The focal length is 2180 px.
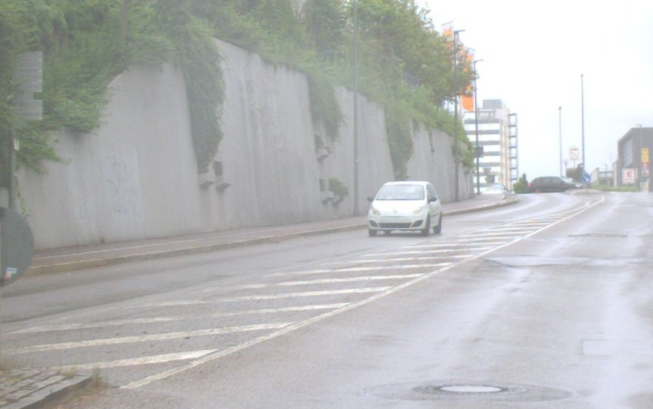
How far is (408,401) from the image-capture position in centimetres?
1592

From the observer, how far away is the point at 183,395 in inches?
627

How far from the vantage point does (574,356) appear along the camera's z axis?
64.7ft

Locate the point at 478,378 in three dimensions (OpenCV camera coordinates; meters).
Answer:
(1.20, 1.37, 17.23)

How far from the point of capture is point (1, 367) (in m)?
16.4

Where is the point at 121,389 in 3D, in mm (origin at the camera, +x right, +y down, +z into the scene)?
(-1517, 1360, 16205)

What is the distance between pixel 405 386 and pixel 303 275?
719 inches

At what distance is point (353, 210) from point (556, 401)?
186 feet

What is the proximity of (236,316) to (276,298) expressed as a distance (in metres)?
3.81

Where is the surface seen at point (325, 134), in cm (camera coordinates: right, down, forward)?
(-2, -223, 7002)

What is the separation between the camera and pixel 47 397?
14372mm

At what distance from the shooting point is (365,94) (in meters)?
76.8

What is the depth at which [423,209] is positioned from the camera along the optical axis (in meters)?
58.6

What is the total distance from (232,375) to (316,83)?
5202cm

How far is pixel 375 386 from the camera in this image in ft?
54.2

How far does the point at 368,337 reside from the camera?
73.0 ft
